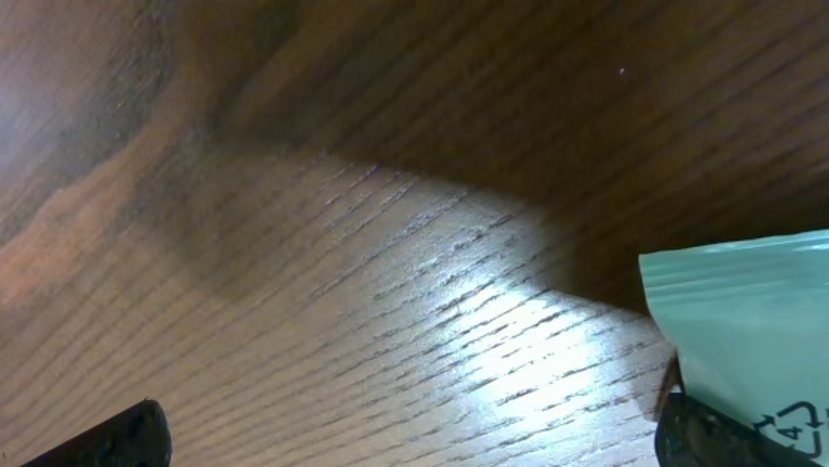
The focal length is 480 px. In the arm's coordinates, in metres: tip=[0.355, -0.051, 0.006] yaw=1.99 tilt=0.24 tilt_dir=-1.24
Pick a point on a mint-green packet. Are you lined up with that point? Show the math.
Mint-green packet: pixel (767, 305)
Where the gripper would land: (423, 386)
Gap right in the picture ≈ 0.058 m
Gap up in the picture ≈ 0.032 m
Picture right, in the arm's axes = (cos(yaw), sin(yaw)) = (cos(1.99), sin(1.99)) = (-0.407, 0.913)
Picture up, in the arm's axes = (-sin(yaw), cos(yaw)) = (-0.913, -0.407)
Move = gap right × picture right + gap up × picture up = 0.058 × (-0.407, 0.913) + 0.032 × (-0.913, -0.407) = (-0.053, 0.040) m
New position = tip + move = (0.355, -0.051) + (-0.053, 0.040) = (0.302, -0.011) m
Length of the move = √((-0.053)² + 0.040²) = 0.066 m
Lined up (within 0.02 m)? 0.066 ≥ 0.02, so no
